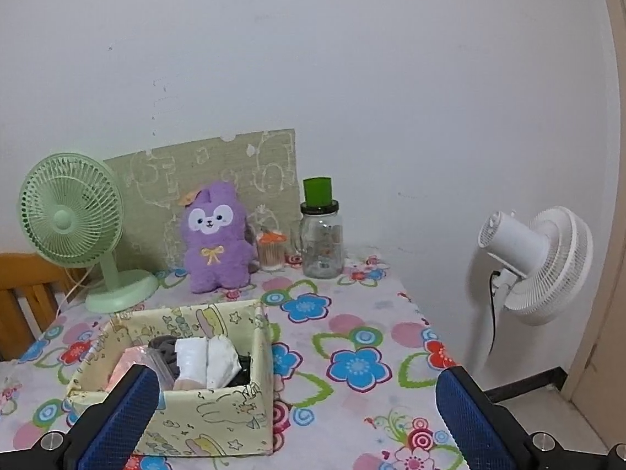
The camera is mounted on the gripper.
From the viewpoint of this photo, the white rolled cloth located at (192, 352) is 35 cm away.
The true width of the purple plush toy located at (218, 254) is 12 cm.
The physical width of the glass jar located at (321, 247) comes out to 8 cm.
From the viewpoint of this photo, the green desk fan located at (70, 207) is 47 cm away.
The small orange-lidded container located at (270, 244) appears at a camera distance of 67 cm.
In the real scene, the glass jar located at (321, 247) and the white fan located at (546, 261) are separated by 50 cm, point to point.
